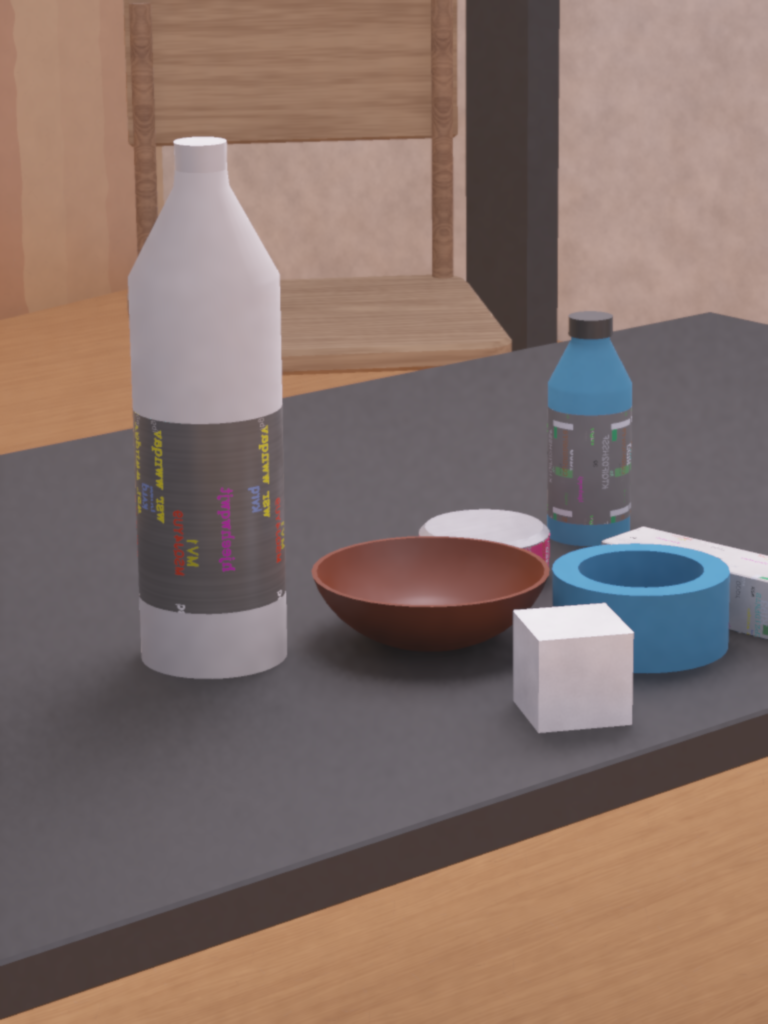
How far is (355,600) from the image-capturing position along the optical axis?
1.687 metres

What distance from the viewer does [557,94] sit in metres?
4.485

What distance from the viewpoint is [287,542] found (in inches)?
76.57

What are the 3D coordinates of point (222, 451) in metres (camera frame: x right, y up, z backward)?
(-0.093, 0.035, -1.641)

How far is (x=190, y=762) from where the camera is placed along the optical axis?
154.8 cm

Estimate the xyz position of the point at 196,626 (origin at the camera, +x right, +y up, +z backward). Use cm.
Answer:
(-11.0, -6.7, -167.0)

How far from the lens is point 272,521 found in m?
1.674

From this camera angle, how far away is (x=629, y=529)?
194.9cm

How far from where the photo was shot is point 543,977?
2741 millimetres

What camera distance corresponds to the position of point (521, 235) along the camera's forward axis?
4.517m

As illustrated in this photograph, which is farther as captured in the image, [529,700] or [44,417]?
[44,417]

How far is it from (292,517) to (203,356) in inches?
15.45

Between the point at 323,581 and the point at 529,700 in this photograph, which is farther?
the point at 323,581

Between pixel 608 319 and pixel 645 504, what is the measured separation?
0.177 metres

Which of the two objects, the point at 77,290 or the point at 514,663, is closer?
the point at 514,663

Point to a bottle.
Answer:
(208,431)

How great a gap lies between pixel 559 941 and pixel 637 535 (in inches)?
42.50

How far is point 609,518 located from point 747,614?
20.6 cm
